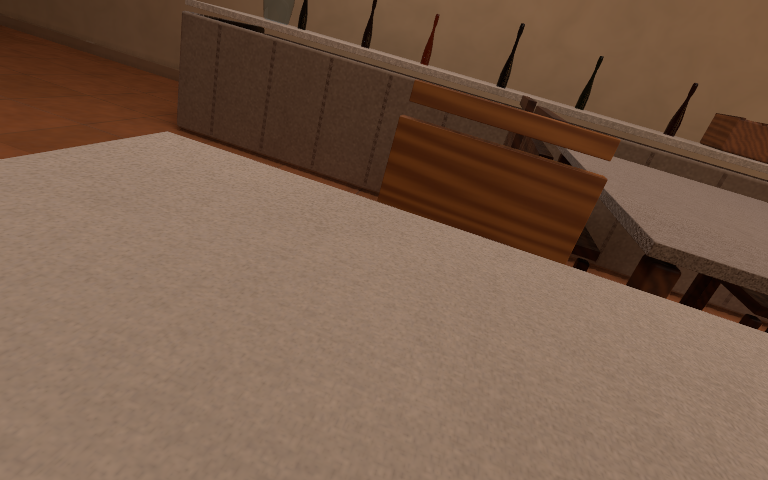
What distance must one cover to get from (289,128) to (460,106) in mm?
2383

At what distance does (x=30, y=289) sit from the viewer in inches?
10.51

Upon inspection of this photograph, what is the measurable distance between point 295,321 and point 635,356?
0.308m

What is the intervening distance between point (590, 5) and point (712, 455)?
4342 millimetres

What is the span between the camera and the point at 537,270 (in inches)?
19.91

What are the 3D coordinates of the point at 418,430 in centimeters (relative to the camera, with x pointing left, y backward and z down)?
(-2.0, -24.5, 11.1)

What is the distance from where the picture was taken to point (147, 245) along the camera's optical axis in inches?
13.53

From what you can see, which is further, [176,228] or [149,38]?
[149,38]

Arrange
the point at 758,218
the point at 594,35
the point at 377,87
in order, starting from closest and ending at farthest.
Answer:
1. the point at 758,218
2. the point at 377,87
3. the point at 594,35

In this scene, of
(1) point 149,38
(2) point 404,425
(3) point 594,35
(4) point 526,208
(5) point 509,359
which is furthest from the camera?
(1) point 149,38

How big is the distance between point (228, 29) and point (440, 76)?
145.9cm

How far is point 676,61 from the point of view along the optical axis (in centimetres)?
367.0

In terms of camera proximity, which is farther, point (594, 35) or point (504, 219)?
point (594, 35)

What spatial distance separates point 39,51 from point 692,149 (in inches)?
231.26

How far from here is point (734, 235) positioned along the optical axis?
1.008 m

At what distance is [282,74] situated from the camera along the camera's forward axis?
111.30 inches

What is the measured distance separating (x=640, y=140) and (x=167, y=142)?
4406 millimetres

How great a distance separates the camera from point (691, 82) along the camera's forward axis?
3697mm

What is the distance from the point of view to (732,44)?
3535 mm

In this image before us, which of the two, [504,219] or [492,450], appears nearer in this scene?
[492,450]

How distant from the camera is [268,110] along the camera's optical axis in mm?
2942

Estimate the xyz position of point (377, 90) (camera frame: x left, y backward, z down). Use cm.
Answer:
(4.2, -271.2, -96.7)

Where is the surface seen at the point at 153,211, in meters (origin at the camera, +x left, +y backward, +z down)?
(0.218, -0.396, -0.027)
